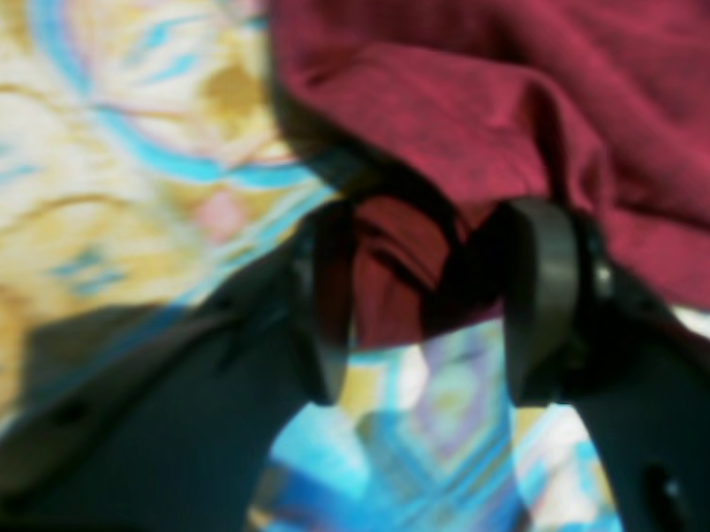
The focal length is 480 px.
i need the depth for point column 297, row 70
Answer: I'd estimate 11.0 centimetres.
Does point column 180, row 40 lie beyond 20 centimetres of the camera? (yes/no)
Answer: no
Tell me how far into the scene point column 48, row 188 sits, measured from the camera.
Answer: Looks like 10.9 centimetres.
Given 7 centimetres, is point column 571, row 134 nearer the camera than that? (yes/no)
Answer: no
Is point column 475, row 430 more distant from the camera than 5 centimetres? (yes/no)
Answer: yes
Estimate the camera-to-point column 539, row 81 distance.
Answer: Somewhere near 10.1 centimetres.
